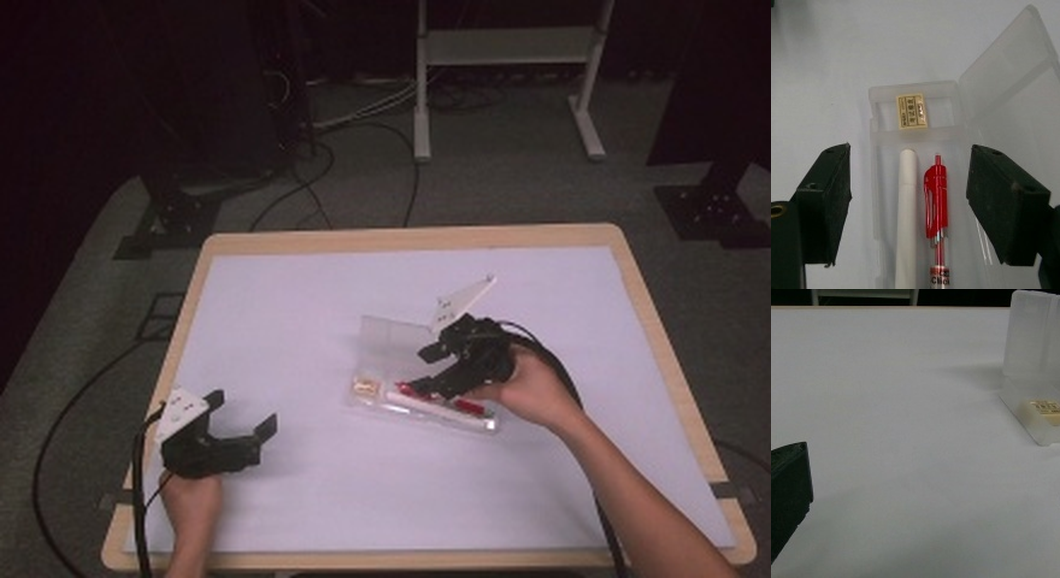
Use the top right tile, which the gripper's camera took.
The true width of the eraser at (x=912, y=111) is 0.022 m.
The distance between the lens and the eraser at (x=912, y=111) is 0.208 m.
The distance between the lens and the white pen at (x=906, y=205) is 0.182 m.
